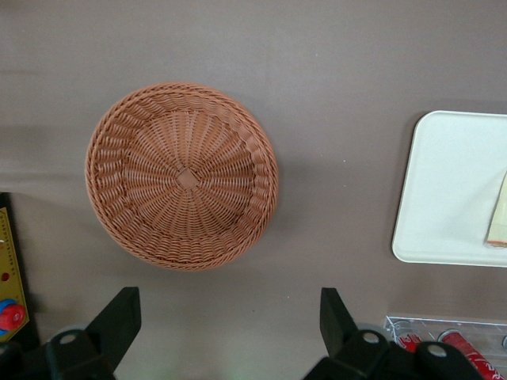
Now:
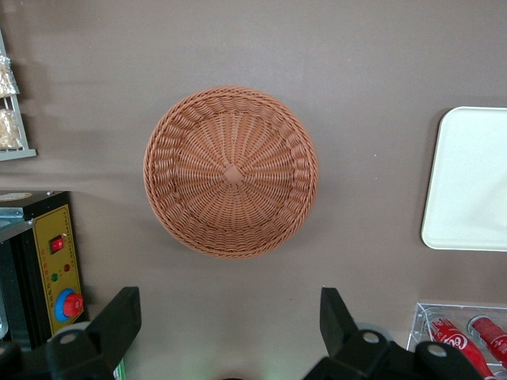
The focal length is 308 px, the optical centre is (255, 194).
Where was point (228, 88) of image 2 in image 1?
[178, 84]
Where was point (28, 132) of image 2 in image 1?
out of view
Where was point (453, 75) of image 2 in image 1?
[430, 75]
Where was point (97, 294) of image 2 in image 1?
[45, 303]
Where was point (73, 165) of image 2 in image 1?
[11, 164]
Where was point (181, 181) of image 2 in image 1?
[131, 185]
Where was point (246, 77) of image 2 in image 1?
[202, 72]
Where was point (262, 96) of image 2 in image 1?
[216, 94]
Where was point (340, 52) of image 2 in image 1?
[306, 46]
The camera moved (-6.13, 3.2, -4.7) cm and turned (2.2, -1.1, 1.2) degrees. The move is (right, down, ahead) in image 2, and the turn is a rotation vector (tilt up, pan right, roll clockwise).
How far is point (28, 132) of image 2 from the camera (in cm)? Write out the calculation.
Match in image 1: out of view, so can't triangulate
Depth by eye: about 55.8 cm
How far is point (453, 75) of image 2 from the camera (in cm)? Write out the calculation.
Match in image 1: (430, 75)
Lens distortion: small
Without the rotation = (430, 75) rotated by (-2.2, 1.1, -1.2) degrees = (433, 84)
Parallax in x = 433 - 453 = -20 px
Pixels from centre = 433 - 255 = 178 px
Depth = (focal length * move right - pixels from centre * move ahead) / parallax = (308 * (-6.13) - 178 * (-4.7)) / (-20) = (-1888.04 - (-836.6)) / (-20) = -1051.44 / (-20) = 52.6 cm
